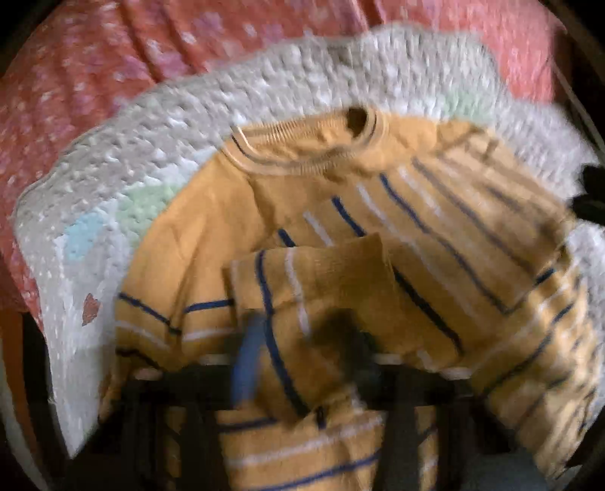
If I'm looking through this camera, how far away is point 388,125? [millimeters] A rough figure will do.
193 mm
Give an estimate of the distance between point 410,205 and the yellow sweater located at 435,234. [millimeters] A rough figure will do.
30 mm
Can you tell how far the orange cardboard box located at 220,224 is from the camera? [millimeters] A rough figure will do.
No orange cardboard box in view, so I can't say.
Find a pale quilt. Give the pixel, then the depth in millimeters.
114,170, 184 mm
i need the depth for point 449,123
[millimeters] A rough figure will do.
199 mm
